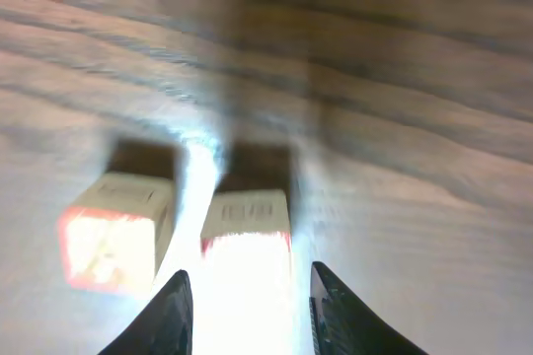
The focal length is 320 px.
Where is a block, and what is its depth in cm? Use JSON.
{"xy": [116, 221], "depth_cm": 10.2}
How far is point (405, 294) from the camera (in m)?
0.14
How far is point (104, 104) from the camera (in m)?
0.12
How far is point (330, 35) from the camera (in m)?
0.10
